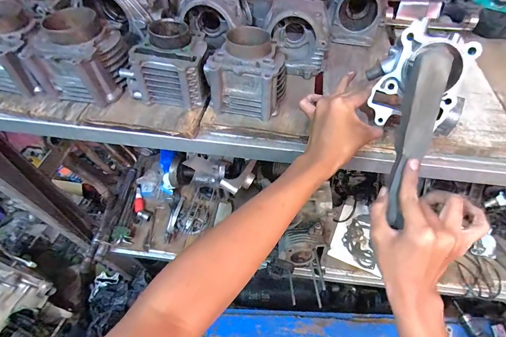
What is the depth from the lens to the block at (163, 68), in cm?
42.9
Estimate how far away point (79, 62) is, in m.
0.380
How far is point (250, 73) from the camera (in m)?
0.393
